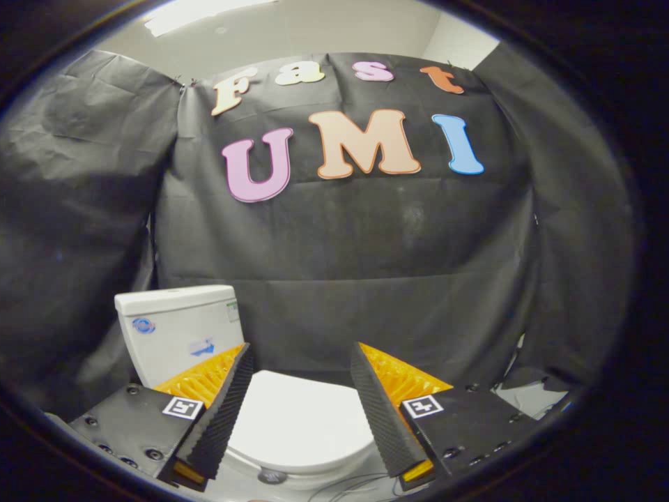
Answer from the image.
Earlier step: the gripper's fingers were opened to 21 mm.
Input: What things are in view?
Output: Toilet, gripper fingers, black sheeting, colourful letters, markers
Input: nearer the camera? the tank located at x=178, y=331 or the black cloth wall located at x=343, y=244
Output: The tank is nearer the lens.
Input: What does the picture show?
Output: A two-fingered gripper faces a white toilet in front of black sheeting with colourful letters on it.
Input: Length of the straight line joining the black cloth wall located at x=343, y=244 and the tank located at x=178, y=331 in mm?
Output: That's roughly 549 mm.
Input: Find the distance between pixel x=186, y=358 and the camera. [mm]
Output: The camera is 402 mm from pixel x=186, y=358.
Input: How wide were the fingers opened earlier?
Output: They were opened to 21 mm.
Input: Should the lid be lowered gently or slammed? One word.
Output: Gently
